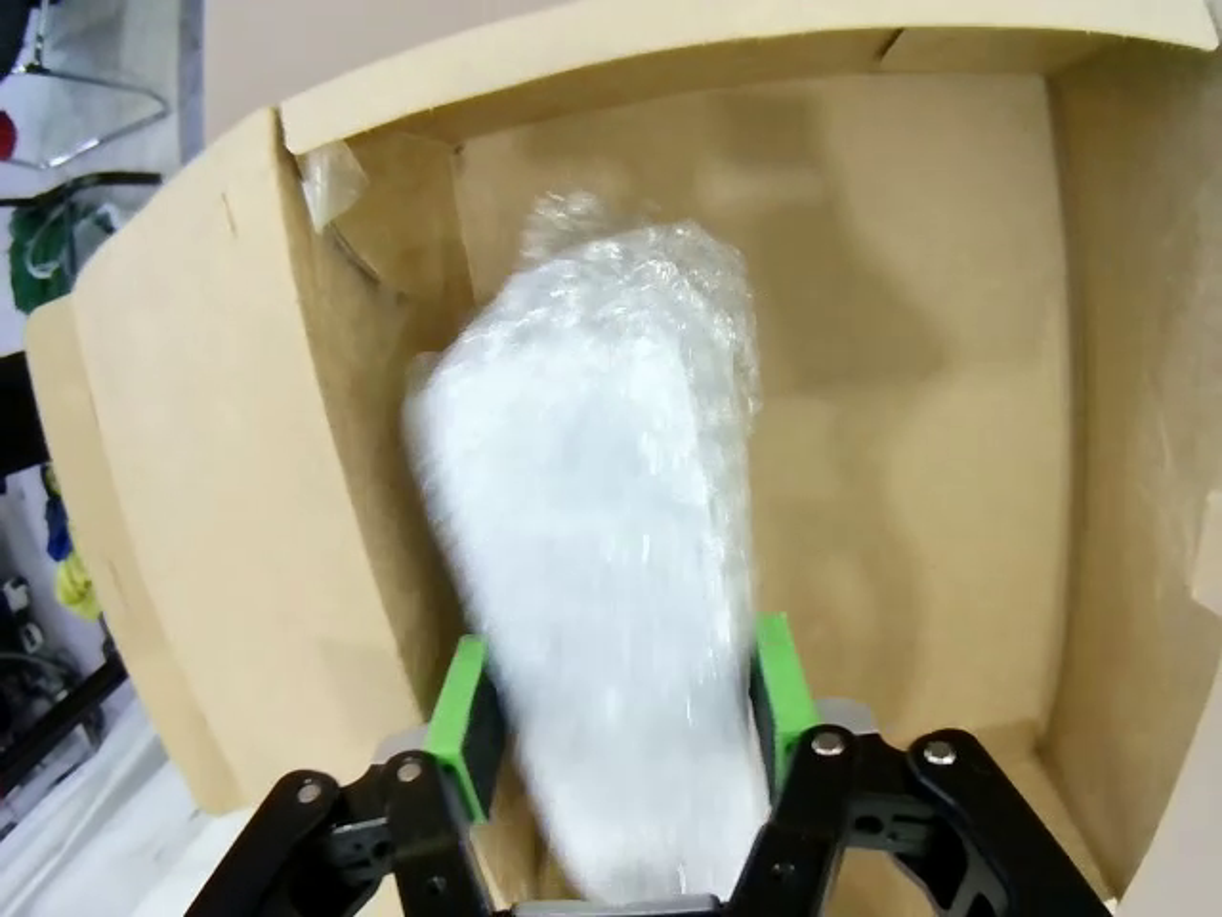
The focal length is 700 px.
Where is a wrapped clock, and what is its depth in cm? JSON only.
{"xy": [594, 572], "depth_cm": 12.4}
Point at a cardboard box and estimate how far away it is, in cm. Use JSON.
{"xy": [955, 342], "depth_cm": 18.3}
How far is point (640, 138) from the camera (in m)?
0.178
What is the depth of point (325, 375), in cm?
12.5
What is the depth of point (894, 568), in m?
0.207
